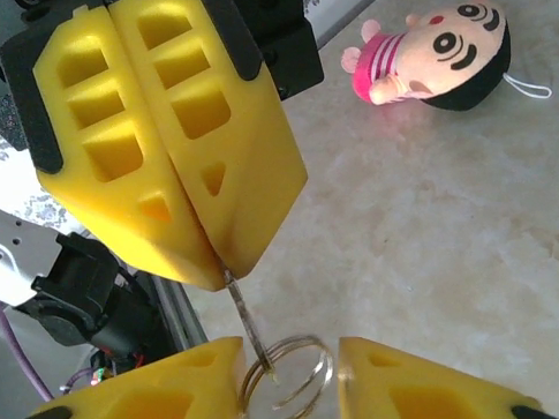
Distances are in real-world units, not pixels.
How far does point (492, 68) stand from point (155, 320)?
17.18 inches

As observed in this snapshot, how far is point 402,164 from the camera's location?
0.473 meters

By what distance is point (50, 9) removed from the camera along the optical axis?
0.354 feet

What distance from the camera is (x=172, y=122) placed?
0.291 ft

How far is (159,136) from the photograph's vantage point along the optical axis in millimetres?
89

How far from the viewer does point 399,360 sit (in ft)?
0.262

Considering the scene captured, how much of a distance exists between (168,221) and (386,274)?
34.2 centimetres

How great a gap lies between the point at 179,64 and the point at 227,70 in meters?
0.012

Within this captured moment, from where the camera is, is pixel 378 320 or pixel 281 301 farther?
pixel 281 301

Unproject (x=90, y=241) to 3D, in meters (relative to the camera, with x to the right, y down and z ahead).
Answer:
(-0.188, 0.032, 0.456)

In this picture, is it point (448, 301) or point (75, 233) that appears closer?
point (448, 301)

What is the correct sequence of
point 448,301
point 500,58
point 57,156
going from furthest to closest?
point 500,58, point 448,301, point 57,156

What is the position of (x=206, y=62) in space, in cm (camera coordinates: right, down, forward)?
(-1.6, -3.1, 9.6)

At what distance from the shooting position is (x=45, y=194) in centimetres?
71.8

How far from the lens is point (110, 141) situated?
91 mm

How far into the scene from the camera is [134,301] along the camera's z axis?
1.613ft

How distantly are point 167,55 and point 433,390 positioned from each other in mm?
80

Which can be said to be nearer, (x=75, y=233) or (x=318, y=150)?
(x=75, y=233)

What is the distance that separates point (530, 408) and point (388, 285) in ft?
1.107

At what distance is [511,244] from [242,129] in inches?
13.09

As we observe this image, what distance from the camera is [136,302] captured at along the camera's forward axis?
49.5 centimetres

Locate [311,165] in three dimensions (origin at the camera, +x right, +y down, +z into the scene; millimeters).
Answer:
(40, -54, 556)

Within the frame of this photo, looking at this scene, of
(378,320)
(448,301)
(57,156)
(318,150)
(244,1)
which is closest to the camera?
(57,156)
